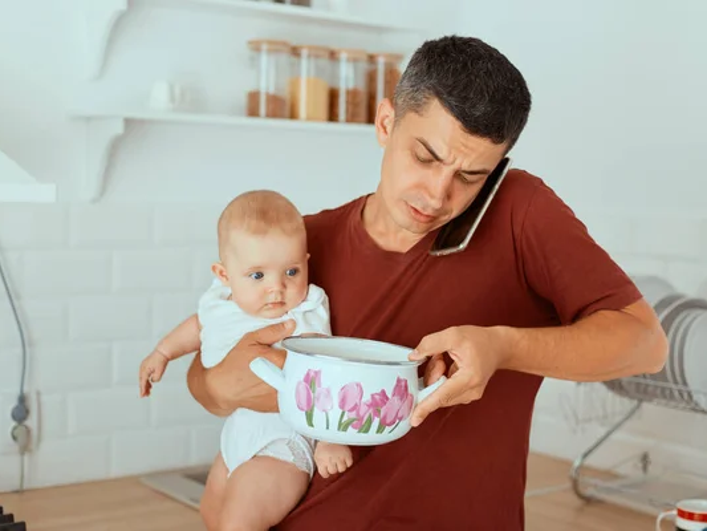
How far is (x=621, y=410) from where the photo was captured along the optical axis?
2.74 metres

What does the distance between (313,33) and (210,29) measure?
31 centimetres

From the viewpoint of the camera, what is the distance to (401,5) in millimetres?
3069

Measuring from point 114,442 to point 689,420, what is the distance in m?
1.37

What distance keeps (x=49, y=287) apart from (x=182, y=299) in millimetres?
347

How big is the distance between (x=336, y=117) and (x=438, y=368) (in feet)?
5.63

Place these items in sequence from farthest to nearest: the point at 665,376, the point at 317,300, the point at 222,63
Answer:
1. the point at 222,63
2. the point at 665,376
3. the point at 317,300

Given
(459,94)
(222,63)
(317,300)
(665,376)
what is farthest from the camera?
(222,63)

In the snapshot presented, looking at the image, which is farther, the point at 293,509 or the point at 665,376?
the point at 665,376

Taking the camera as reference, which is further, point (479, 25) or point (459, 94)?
point (479, 25)

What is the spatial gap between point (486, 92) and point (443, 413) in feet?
1.42

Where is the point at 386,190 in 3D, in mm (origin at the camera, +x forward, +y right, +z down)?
(1381, 42, -95)

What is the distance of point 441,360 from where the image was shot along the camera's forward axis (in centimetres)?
124

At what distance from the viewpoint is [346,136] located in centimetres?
303

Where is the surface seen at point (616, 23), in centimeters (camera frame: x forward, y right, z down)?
(272, 65, -60)

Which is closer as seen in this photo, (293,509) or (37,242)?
(293,509)

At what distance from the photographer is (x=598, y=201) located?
108 inches

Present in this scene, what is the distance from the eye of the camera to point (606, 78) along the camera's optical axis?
9.00 feet

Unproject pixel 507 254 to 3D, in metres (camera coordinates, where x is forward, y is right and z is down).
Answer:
(1.41, 0.20, -0.01)

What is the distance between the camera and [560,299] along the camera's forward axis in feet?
4.35

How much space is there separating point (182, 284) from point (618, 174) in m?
1.12

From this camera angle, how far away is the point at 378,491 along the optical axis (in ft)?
4.68

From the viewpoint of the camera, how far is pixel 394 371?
113cm
